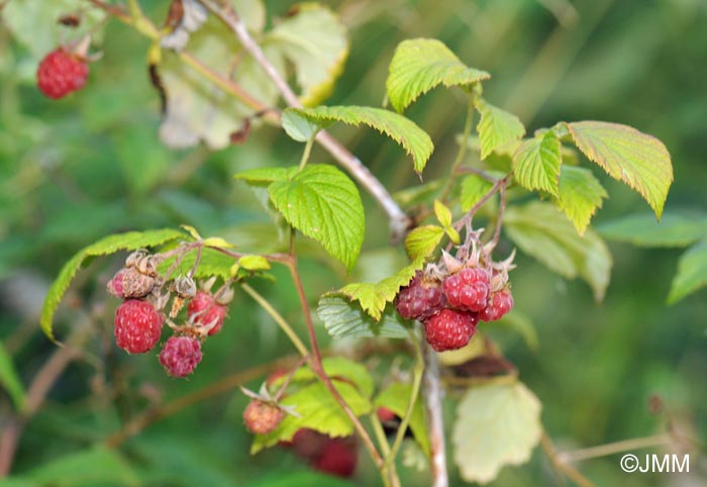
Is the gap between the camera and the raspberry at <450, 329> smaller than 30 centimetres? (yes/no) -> no
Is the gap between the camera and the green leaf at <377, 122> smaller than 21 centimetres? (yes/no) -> no
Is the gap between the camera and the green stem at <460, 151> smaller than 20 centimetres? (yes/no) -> no
